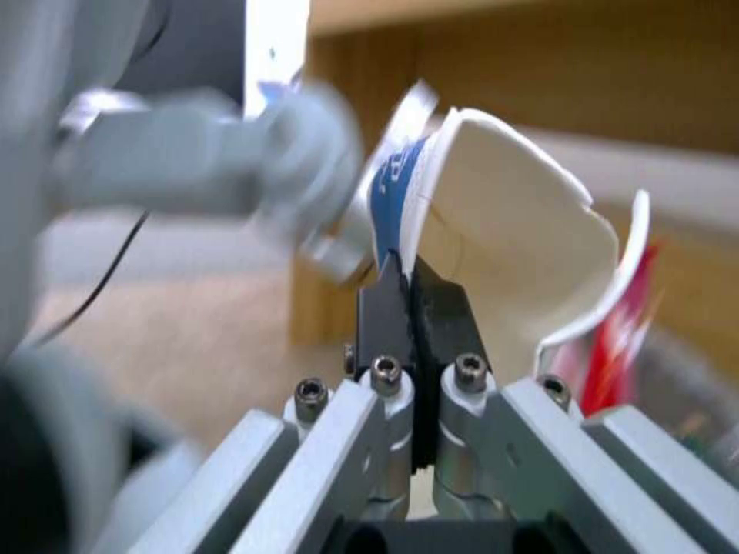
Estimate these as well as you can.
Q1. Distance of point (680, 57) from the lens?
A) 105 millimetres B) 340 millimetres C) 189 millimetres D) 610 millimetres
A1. D) 610 millimetres

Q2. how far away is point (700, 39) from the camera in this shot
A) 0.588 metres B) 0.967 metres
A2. A) 0.588 metres

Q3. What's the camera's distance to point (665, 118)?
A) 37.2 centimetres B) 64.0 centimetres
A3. B) 64.0 centimetres

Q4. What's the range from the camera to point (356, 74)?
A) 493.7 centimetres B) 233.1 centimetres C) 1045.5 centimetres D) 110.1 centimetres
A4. D) 110.1 centimetres

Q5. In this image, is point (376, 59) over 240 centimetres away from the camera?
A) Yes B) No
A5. B) No

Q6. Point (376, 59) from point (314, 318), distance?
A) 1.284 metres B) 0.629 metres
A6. B) 0.629 metres

